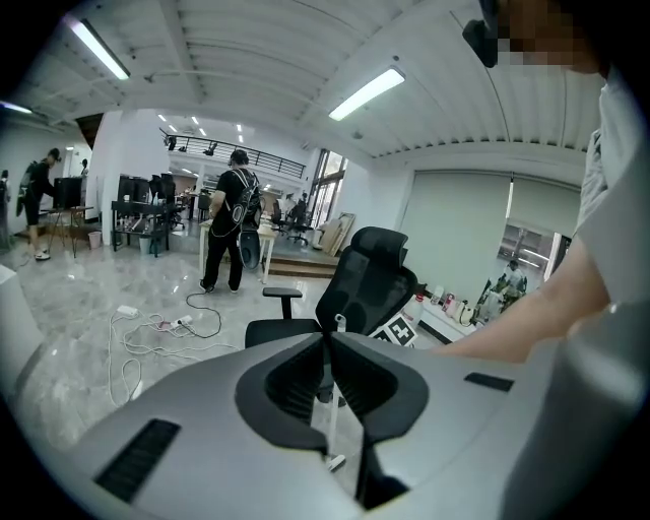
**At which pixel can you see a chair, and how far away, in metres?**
(x=355, y=285), 0.82 metres

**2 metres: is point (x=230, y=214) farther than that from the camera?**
No.

